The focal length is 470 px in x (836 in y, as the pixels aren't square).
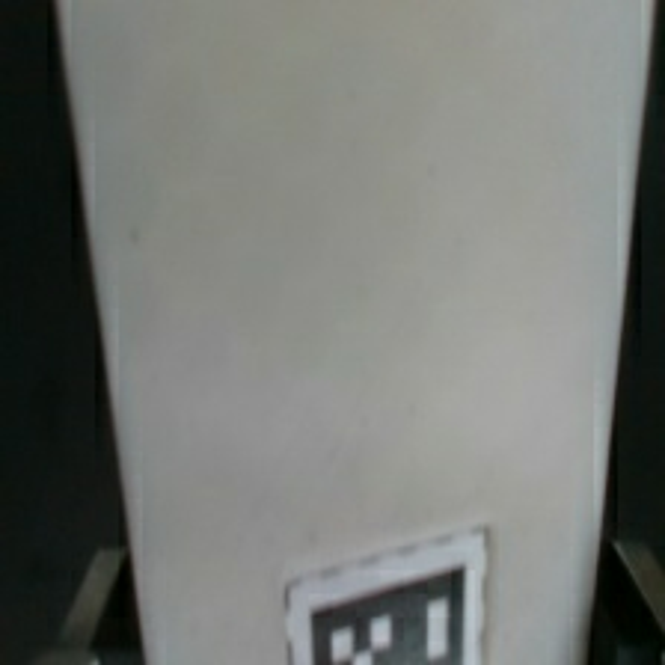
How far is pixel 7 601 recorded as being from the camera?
0.20 m

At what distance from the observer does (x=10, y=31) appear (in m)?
0.17

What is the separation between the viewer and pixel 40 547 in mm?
205

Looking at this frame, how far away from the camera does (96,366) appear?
0.661 feet

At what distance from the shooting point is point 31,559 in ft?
0.67

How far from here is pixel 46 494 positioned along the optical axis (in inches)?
7.96

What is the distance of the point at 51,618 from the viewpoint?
21.2 cm

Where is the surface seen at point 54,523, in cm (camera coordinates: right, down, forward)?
(-12.2, 4.8, 20.4)

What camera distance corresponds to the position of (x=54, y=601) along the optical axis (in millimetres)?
211

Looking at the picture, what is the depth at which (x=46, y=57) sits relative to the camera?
178 millimetres

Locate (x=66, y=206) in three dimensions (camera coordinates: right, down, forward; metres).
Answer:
(-0.108, -0.027, 0.188)
